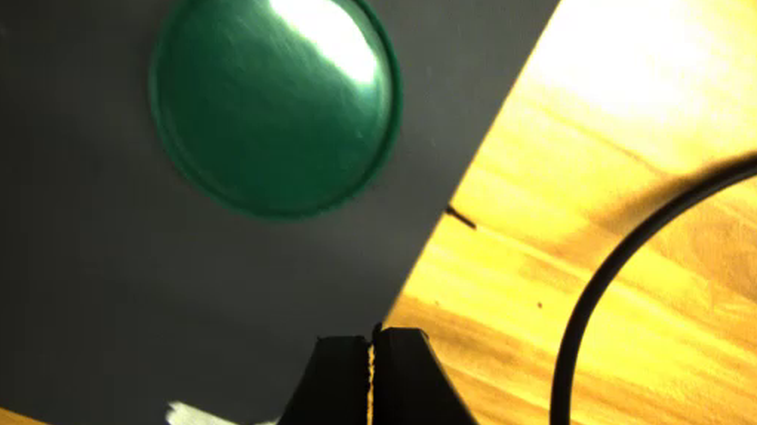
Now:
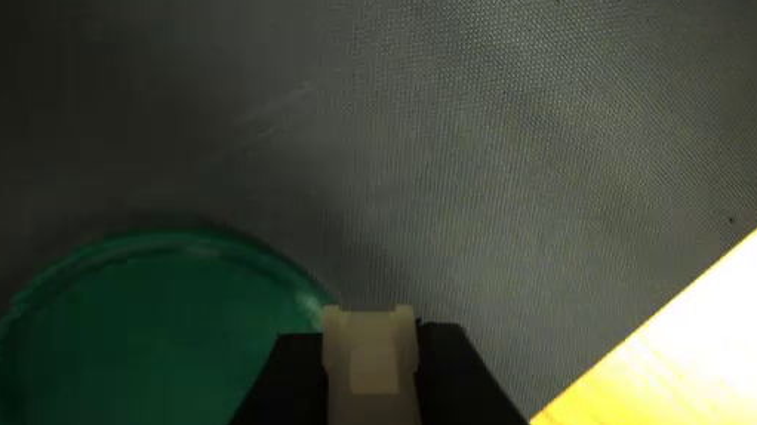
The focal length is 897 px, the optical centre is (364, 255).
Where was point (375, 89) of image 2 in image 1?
out of view
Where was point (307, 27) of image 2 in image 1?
out of view
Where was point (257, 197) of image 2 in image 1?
out of view
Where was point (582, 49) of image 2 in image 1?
out of view
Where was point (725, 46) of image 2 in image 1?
out of view
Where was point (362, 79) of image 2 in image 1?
out of view
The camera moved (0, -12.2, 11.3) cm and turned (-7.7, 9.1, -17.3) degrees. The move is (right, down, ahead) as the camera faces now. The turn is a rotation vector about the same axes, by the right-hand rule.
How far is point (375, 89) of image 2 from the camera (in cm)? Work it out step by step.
Match in image 1: out of view, so can't triangulate
Depth: about 14.8 cm
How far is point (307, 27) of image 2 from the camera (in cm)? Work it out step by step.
Match in image 1: out of view, so can't triangulate
Depth: about 14.4 cm
